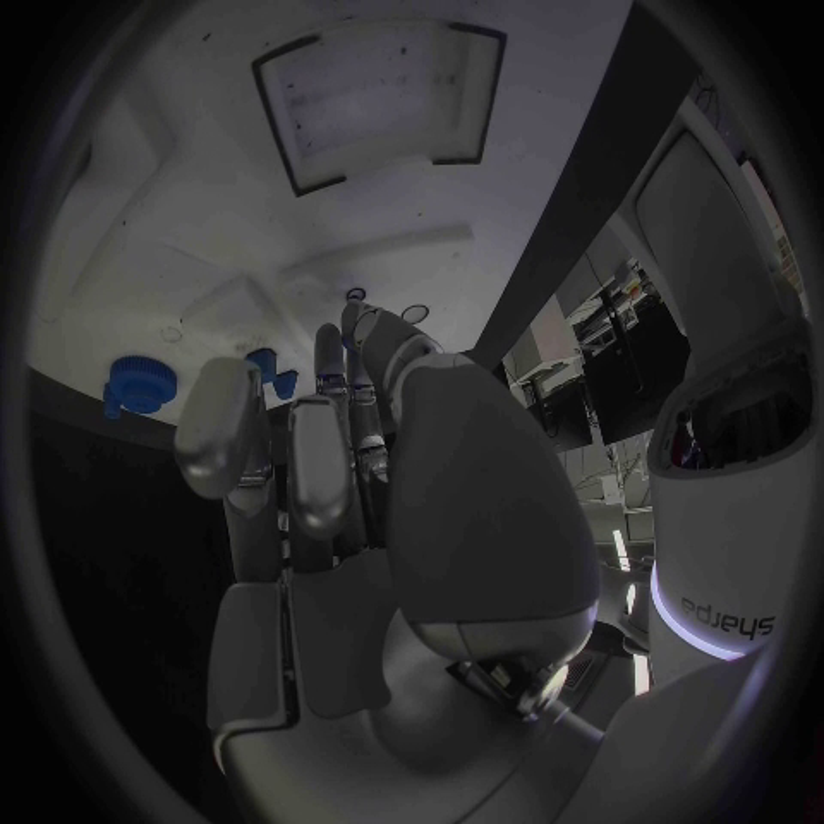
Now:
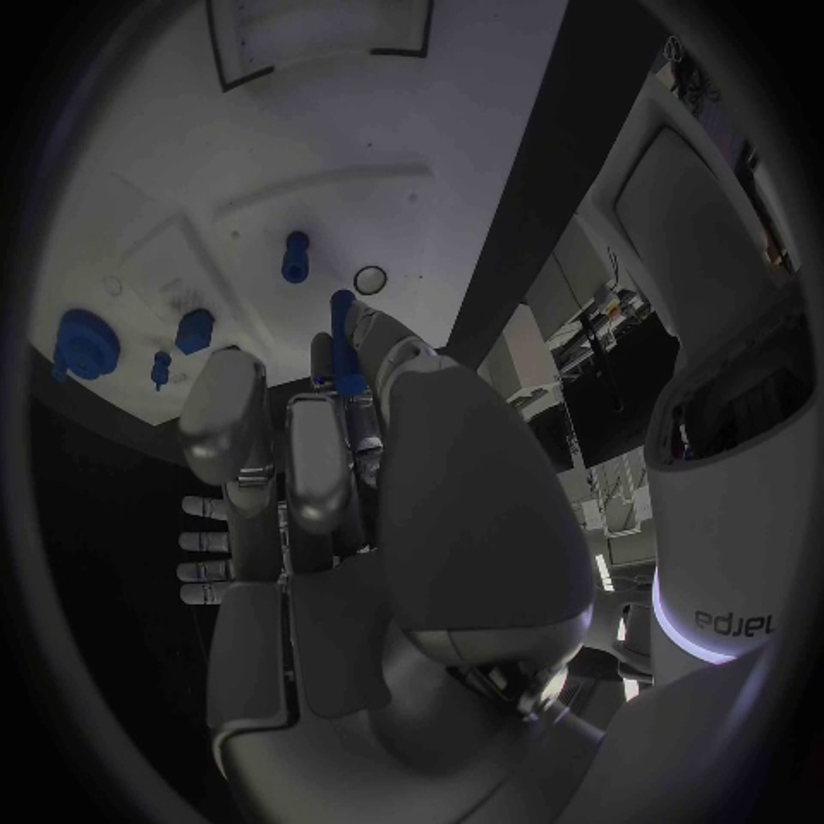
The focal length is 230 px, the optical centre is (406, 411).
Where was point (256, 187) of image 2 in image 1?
[319, 255]
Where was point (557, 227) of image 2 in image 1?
[578, 252]
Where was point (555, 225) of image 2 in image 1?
[576, 251]
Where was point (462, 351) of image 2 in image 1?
[485, 353]
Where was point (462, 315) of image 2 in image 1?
[490, 325]
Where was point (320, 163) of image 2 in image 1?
[377, 234]
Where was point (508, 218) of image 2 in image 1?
[535, 253]
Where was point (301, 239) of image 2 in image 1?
[358, 291]
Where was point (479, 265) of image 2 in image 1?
[507, 289]
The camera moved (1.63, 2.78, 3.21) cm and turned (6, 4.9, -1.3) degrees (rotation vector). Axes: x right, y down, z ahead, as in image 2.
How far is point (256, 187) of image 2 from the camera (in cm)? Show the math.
Same point in image 1: (319, 255)
Lens distortion: too large to triangulate
Depth ≈ 7.3 cm
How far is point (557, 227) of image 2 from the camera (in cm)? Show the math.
Same point in image 1: (578, 252)
Lens distortion: too large to triangulate
Depth ≈ 13.9 cm
